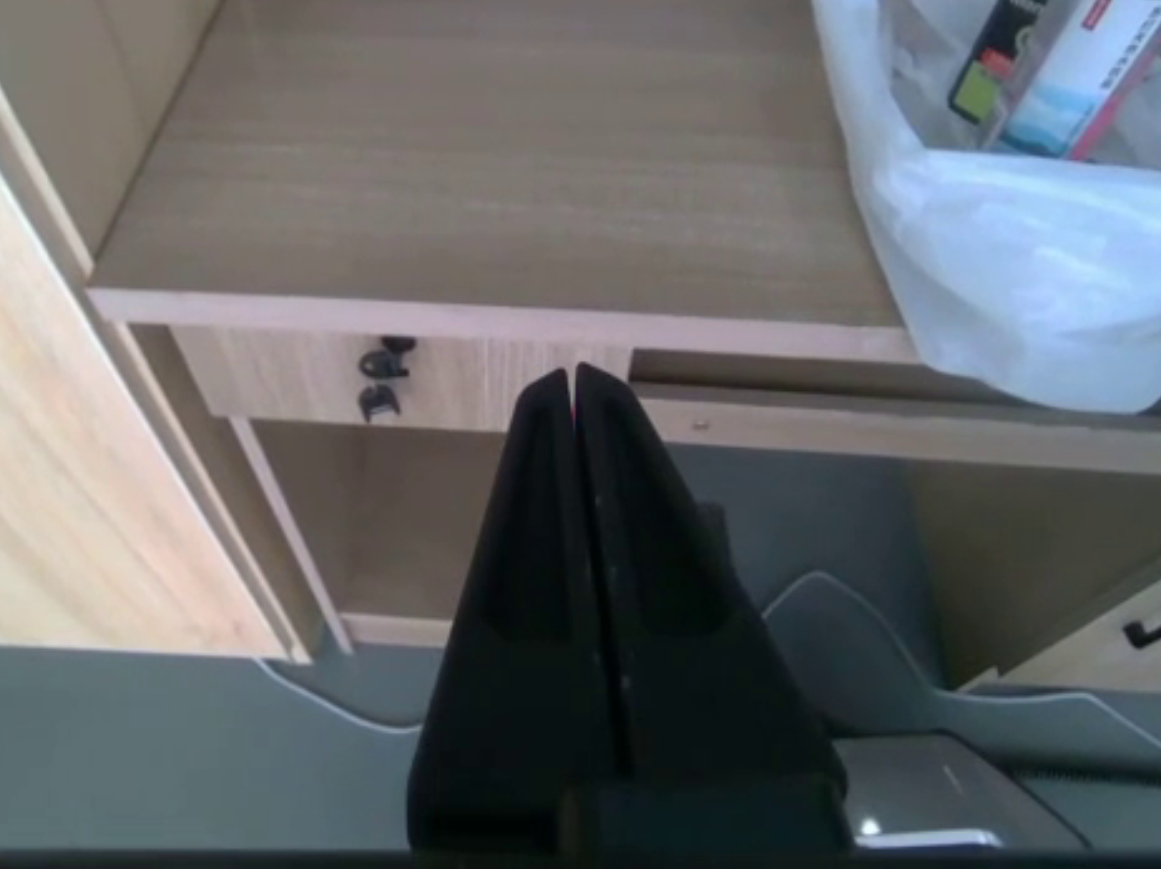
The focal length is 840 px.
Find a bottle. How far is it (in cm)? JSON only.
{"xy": [1106, 23], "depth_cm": 39.4}
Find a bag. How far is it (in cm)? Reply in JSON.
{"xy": [1061, 262], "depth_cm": 38.3}
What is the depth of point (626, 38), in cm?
62.2
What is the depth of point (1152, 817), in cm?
96.4
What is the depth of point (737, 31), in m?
0.629
